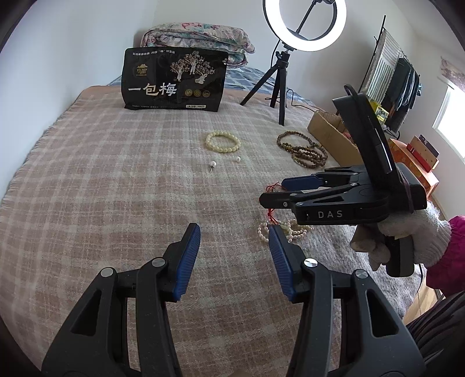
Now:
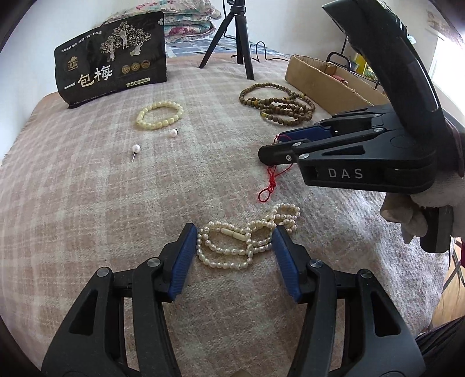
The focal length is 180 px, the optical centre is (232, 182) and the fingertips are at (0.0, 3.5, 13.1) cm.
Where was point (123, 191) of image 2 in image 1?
[208, 191]
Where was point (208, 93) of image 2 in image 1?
[255, 133]
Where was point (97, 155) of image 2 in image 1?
[177, 160]
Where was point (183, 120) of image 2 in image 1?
[241, 151]
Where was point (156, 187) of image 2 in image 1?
[232, 193]
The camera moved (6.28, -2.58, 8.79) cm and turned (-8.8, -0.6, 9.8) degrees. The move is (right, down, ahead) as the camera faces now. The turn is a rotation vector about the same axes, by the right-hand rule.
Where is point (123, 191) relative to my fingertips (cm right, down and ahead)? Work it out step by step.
In image 1: (208, 191)
Lens distortion: too large to triangulate
Estimated depth ≈ 12.9 cm
Right of the camera ≈ -9.1 cm
Down from the camera ≈ 0.7 cm
Offset = (right, down, depth) - fingertips = (-9.1, 0.7, 12.9) - (0.0, 3.5, 13.1) = (-9.1, -2.8, -0.2) cm
Would closing now pinch that exact spot? no
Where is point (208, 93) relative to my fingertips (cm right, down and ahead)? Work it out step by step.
In image 1: (255, 133)
Lens distortion: small
Without the rotation = (255, 133) rotated by (8.8, 0.6, -9.8) degrees = (247, 98)
Disparity in x = 247 - 208 = 39 px
Pixels from centre = 247 - 232 = 15 px
Depth = (focal length · move right - pixels from centre · move ahead) / disparity = (180 · 6.28 - 15 · 8.79) / 39 = (1130.4 - 131.85) / 39 = 998.55 / 39 = 25.6 cm
Right of the camera ≈ -3.8 cm
Down from the camera ≈ -14.2 cm
Offset = (right, down, depth) - fingertips = (-3.8, -14.2, 25.6) - (0.0, 3.5, 13.1) = (-3.8, -17.7, 12.5) cm
Would closing now pinch that exact spot? no
